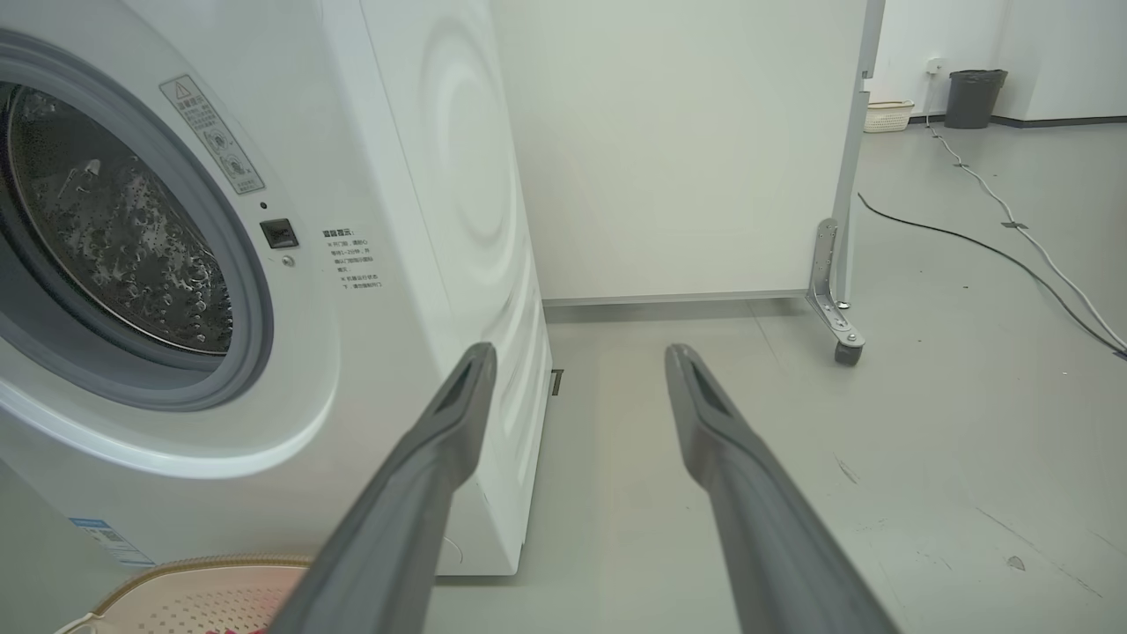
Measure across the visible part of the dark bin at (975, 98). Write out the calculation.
Real size ≈ 21.7 cm
Edge pixels: (949, 95), (995, 101)
Size in the image = √((995 − 949)² + (101 − 95)²) = 46 px
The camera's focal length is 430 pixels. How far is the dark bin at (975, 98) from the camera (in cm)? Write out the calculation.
Depth = focal length × real size ÷ size in the image = 430 × 21.7 ÷ 46 = 202.8 cm
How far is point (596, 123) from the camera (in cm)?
74.2
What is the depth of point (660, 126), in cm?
73.5
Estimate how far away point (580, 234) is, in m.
0.856
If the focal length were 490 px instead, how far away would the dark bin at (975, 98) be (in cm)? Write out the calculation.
Depth = focal length × real size ÷ size in the image = 490 × 21.7 ÷ 46 = 231.2 cm
